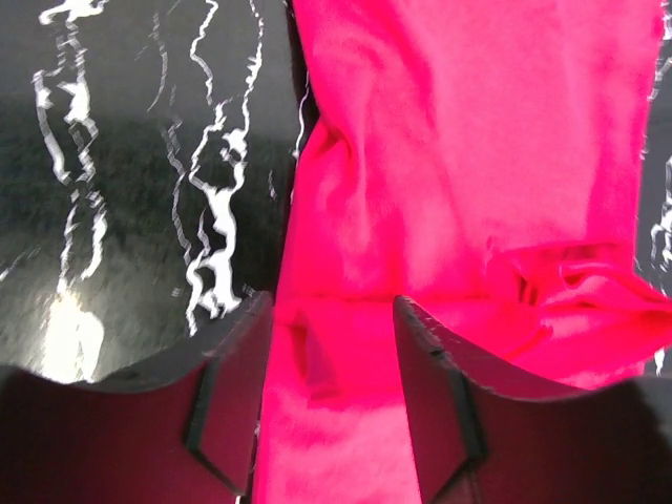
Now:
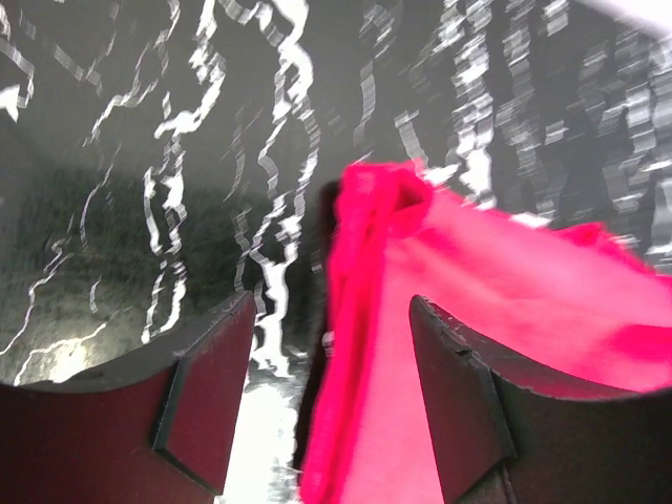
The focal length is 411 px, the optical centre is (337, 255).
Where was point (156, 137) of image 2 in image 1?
[44, 21]
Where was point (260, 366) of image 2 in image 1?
[212, 315]
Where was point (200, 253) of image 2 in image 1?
[121, 180]
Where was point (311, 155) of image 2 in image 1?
[260, 47]
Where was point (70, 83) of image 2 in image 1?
out of view
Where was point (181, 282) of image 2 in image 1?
[100, 218]
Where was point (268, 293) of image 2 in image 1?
[215, 226]
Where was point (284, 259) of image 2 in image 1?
[231, 184]
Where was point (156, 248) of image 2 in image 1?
[63, 175]
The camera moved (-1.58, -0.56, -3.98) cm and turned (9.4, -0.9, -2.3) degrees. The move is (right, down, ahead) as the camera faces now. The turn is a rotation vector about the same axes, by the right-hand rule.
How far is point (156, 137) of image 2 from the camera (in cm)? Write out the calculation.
Same point in image 1: (44, 21)
Lens distortion: small
With the camera's turn undone = (44, 21) rotated by (-9.4, 0.9, 2.3) degrees = (83, 95)
Shift in x = 83 - 156 = -73 px
Pixels from centre = 83 - 337 = -254 px
Depth = (focal length * move right - pixels from centre * move ahead) / shift = (411 * (-1.58) - (-254) * (-3.98)) / (-73) = (-649.38 - 1010.92) / (-73) = -1660.3 / (-73) = 22.7 cm
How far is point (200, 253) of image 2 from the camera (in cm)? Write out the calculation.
Same point in image 1: (121, 180)
Lens distortion: small
With the camera's turn undone = (121, 180) rotated by (-9.4, 0.9, 2.3) degrees = (135, 240)
Shift in x = 135 - 200 = -65 px
Pixels from centre = 135 - 337 = -202 px
Depth = (focal length * move right - pixels from centre * move ahead) / shift = (411 * (-1.58) - (-202) * (-3.98)) / (-65) = (-649.38 - 803.96) / (-65) = -1453.34 / (-65) = 22.4 cm
